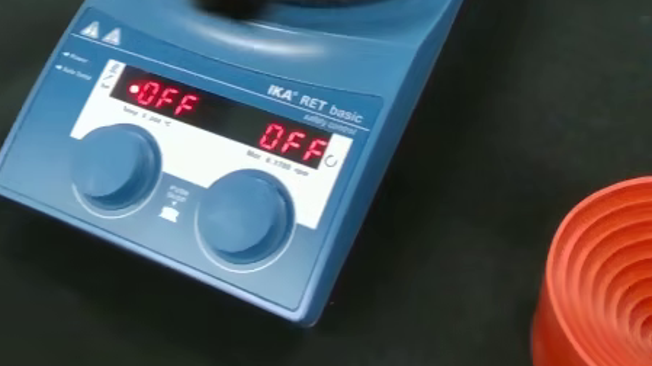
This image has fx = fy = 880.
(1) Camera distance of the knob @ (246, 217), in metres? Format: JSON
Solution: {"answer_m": 0.344}
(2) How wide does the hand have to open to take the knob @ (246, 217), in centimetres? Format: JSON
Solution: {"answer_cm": 3.8}
